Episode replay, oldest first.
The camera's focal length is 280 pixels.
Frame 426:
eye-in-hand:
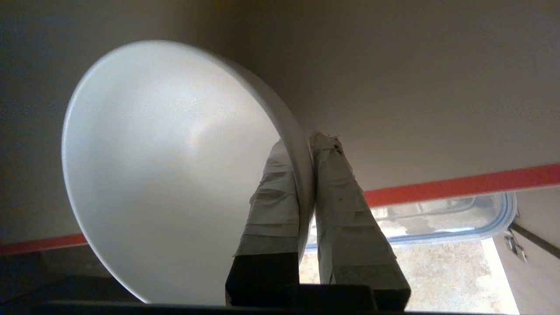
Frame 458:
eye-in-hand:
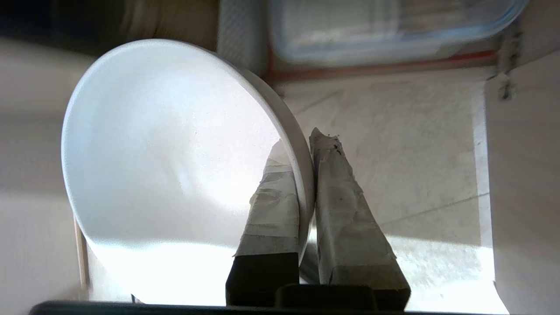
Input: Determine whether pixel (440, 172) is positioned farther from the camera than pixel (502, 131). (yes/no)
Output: yes
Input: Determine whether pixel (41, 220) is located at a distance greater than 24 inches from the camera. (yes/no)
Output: yes
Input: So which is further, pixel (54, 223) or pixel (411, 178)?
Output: pixel (54, 223)
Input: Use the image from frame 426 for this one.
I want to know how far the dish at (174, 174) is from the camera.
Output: 6.6 inches
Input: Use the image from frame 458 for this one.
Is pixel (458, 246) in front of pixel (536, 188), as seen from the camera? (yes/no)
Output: no
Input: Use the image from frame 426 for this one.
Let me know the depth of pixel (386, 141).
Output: 6.0 inches
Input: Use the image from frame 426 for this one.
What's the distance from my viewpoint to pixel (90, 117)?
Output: 5.3 inches
